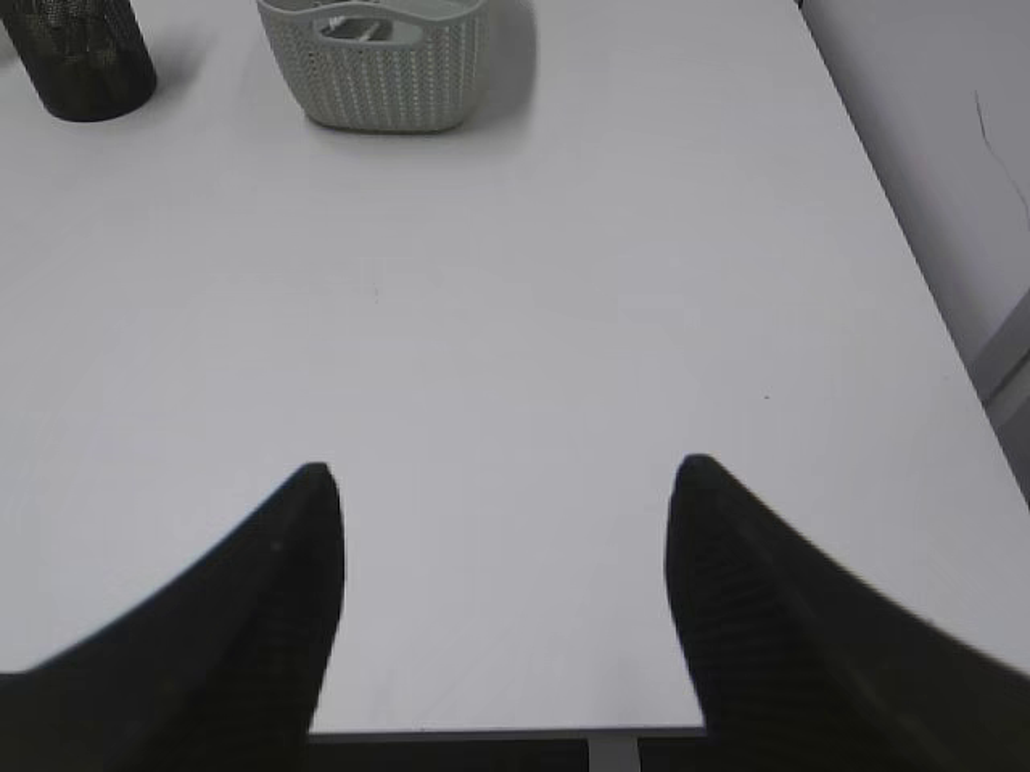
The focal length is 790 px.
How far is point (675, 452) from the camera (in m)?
0.38
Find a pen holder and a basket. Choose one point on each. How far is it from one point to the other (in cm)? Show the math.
Pen holder: pixel (84, 55), depth ≈ 50.6 cm
Basket: pixel (388, 65), depth ≈ 47.8 cm
Offset in the image plane ≈ 19.8 cm
Depth offset = 50.6 - 47.8 = 2.8 cm
Distance = √(offset in the image plane² + depth offset²) = √(19.8² + 2.8²) = 20.0 cm
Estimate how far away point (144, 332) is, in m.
0.42
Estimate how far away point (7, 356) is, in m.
0.41
